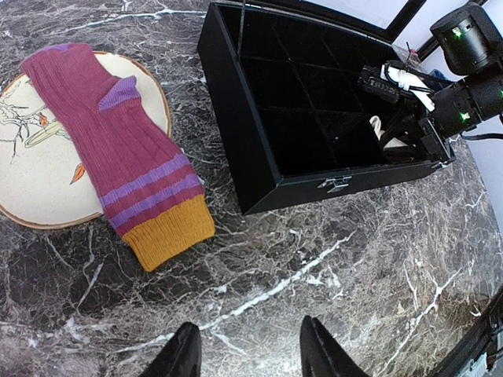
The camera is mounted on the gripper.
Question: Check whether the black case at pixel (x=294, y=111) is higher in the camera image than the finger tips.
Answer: yes

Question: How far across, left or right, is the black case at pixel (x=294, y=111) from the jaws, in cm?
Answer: right: 4.9 centimeters

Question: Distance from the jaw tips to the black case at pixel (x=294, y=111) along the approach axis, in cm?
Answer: 21.4 centimeters

